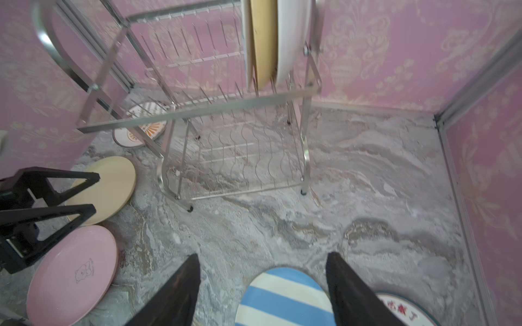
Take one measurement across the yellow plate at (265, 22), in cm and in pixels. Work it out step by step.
True span ≈ 2.4 cm
Edges: (254, 44), (277, 44)
Span in pixels = 277 − 254 = 23 px
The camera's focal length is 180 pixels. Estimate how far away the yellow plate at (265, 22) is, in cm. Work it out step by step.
Distance from the camera = focal length × true span ÷ span in pixels = 180 × 2.4 ÷ 23 = 18.8 cm
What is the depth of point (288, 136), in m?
0.583
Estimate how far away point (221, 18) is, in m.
0.510
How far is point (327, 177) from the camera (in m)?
0.506
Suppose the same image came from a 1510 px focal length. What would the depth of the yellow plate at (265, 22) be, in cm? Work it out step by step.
Distance from the camera = focal length × true span ÷ span in pixels = 1510 × 2.4 ÷ 23 = 157.6 cm
